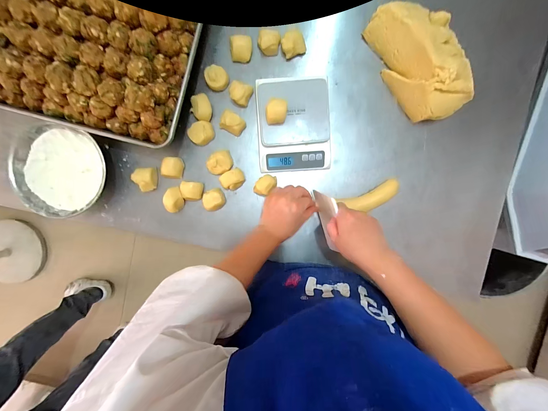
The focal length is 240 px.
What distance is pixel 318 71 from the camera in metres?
0.518

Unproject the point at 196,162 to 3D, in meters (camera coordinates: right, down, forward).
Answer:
(-0.172, -0.096, 0.534)

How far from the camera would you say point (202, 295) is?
0.286 m

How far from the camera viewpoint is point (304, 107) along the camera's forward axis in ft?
1.578

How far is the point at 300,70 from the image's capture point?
520mm

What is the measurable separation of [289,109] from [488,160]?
1.457 feet

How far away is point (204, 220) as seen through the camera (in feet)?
1.697

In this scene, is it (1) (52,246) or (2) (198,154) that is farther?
(1) (52,246)

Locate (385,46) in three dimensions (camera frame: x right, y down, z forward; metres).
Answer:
(0.225, -0.321, 0.487)

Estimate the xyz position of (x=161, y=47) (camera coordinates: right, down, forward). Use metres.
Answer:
(-0.207, -0.290, 0.442)

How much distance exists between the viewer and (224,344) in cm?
34.0

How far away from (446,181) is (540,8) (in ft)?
1.301

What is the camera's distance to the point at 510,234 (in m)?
0.619

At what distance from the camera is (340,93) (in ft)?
1.714

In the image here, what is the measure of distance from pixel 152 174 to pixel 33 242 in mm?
1364

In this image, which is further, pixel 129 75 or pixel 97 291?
pixel 97 291

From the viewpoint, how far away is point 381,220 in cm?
51.6

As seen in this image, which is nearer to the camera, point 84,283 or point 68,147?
point 68,147

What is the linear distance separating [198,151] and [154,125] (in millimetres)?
103

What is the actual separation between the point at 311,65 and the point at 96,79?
412 mm

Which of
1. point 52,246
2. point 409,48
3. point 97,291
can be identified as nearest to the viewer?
point 409,48

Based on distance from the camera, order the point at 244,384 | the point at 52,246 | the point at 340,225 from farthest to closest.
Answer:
the point at 52,246
the point at 340,225
the point at 244,384

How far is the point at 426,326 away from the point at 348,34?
55.2 cm
